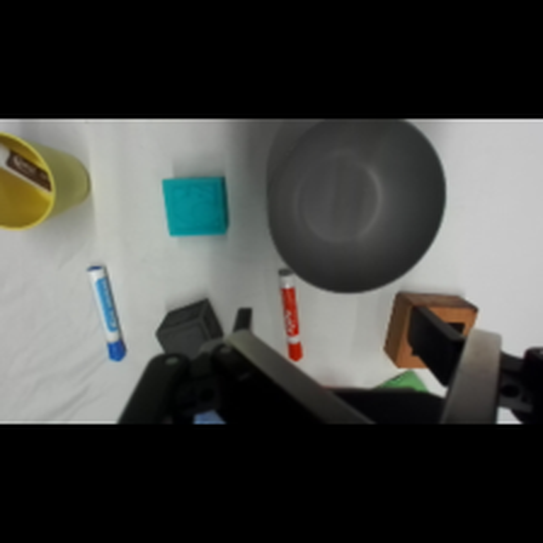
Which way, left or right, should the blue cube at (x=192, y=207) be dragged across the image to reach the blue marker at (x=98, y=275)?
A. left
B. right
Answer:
A
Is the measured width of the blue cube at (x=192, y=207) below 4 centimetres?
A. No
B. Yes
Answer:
A
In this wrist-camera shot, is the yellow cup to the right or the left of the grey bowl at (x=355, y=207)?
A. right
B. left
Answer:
B
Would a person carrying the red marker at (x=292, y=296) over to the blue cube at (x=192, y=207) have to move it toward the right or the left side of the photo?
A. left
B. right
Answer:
A
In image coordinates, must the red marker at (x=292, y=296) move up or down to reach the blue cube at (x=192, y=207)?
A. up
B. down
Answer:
A
